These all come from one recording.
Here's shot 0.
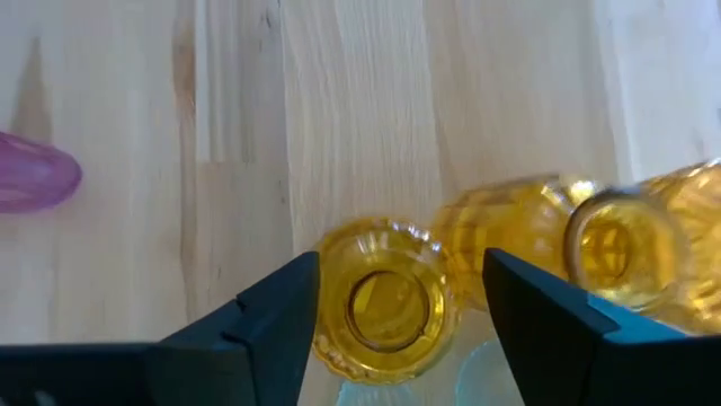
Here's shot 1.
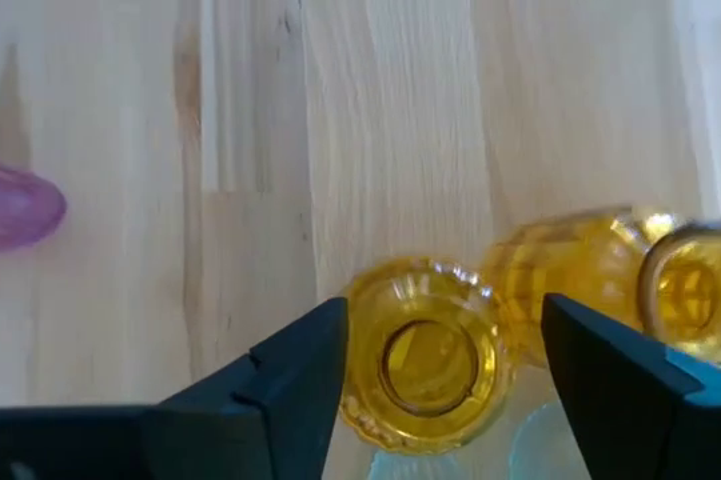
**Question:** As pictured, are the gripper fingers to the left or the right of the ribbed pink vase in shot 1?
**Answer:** right

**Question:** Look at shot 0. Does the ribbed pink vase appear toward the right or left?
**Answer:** left

